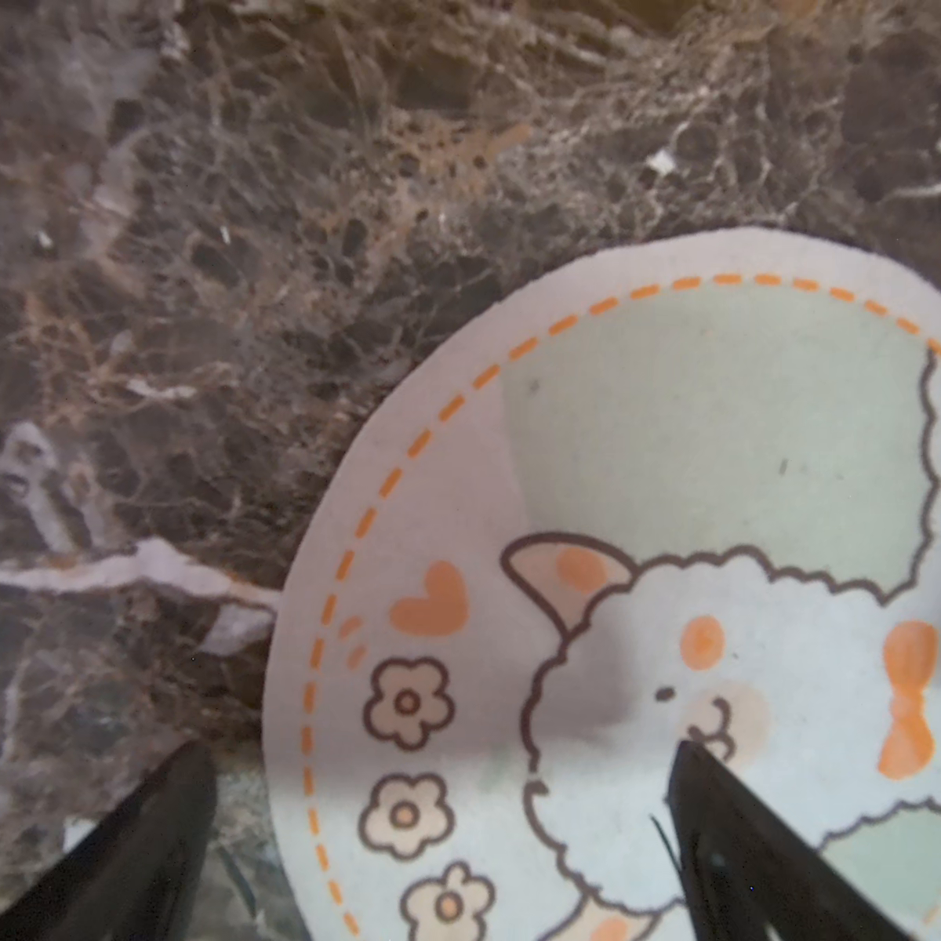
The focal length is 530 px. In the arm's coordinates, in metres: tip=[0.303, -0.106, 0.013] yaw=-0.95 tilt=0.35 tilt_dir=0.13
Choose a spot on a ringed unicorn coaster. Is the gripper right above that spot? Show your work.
Ringed unicorn coaster: pixel (699, 507)
Going straight down, the gripper lands at: (441, 754)
Offset right in the image ≈ 0.048 m
Offset up in the image ≈ 0.042 m
Image right, in the arm's axes = (cos(yaw), sin(yaw)) = (cos(-0.95), sin(-0.95)) = (0.582, -0.813)
Image up, in the arm's axes = (-sin(yaw), cos(yaw)) = (0.813, 0.582)
Move = offset right × image right + offset up × image up = 0.048 × (0.582, -0.813) + 0.042 × (0.813, 0.582) = (0.062, -0.015) m
Goal = tip + move = (0.303, -0.106) + (0.062, -0.015) = (0.365, -0.121) m
Length of the move = √(0.062² + (-0.015)²) = 0.064 m
Lined up (within 0.02 m)? 0.064 ≥ 0.02, so no
